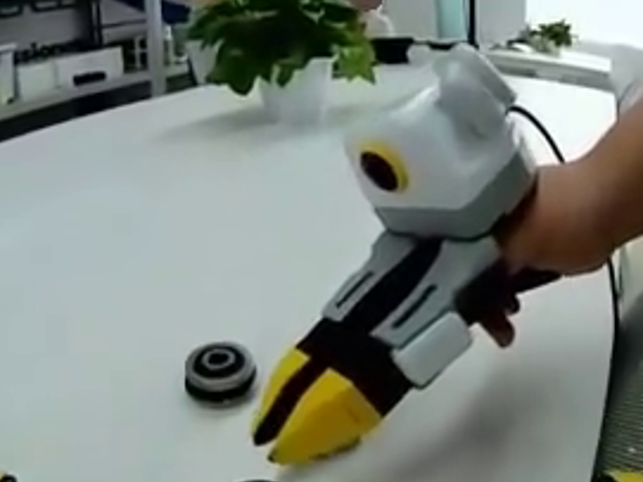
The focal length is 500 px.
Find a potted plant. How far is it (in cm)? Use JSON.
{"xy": [276, 34], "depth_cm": 83.5}
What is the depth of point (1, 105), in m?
1.888
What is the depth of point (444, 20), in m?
2.006
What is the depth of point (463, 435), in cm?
25.8
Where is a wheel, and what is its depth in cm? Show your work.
Location: (221, 373)
Edges: (186, 372), (255, 372)
Apparent size = 255 - 186 = 69 px
Physical size ≈ 4.1 cm
Distance from the camera = focal length × physical size / apparent size = 500 × 4.1 / 69 = 29.7 cm
